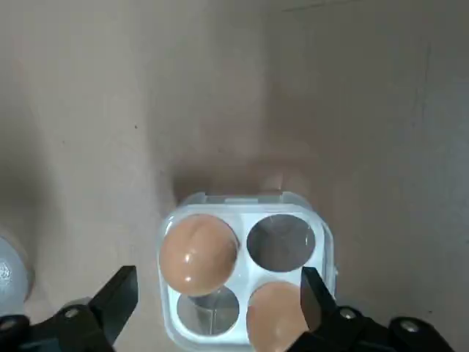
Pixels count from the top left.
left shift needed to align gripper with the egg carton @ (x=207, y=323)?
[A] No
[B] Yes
B

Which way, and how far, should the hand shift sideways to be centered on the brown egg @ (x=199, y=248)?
Left by 0.010 m.

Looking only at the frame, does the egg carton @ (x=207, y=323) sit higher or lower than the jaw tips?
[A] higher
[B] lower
B

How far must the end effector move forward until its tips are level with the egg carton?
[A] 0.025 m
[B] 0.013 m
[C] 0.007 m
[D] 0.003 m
A

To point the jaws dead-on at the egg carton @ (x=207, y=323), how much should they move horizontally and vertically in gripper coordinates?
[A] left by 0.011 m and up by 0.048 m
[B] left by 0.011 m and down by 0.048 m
B

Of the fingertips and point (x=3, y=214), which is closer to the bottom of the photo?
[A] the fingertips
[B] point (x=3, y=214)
A

